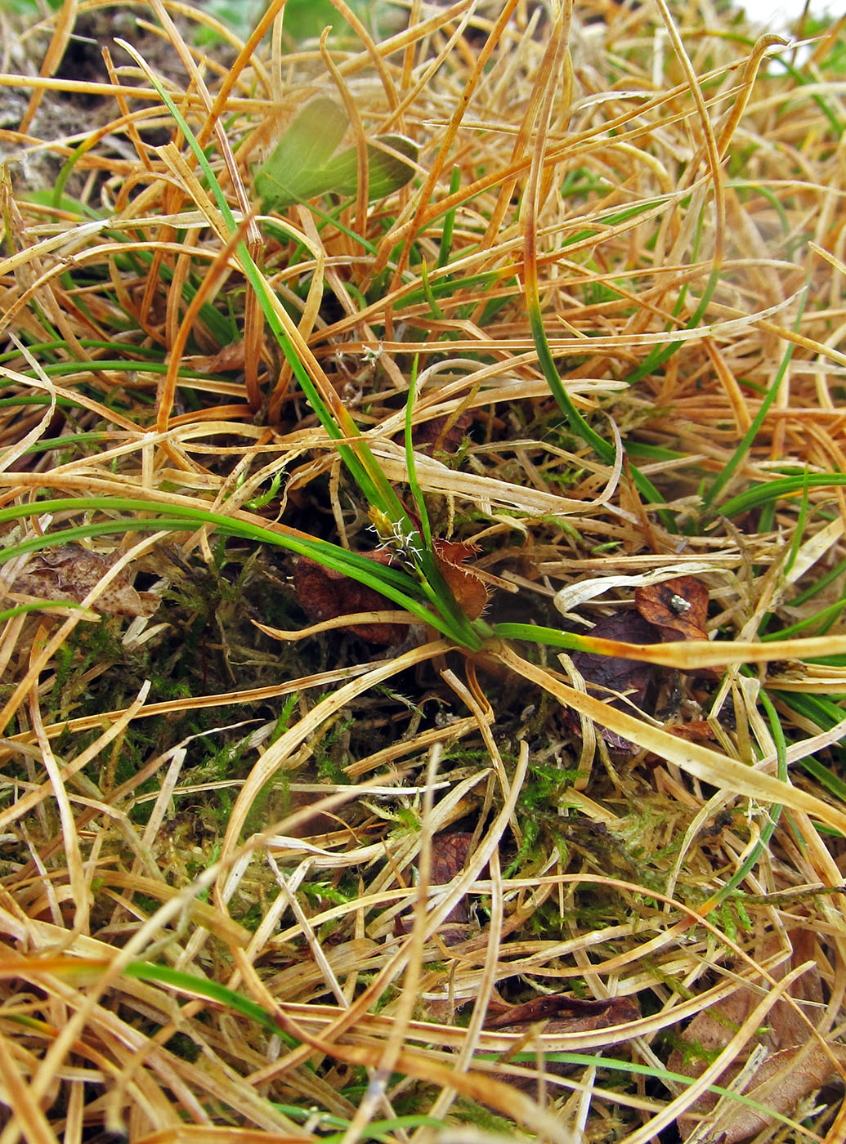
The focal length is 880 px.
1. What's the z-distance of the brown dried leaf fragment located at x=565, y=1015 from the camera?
around 12.7 cm
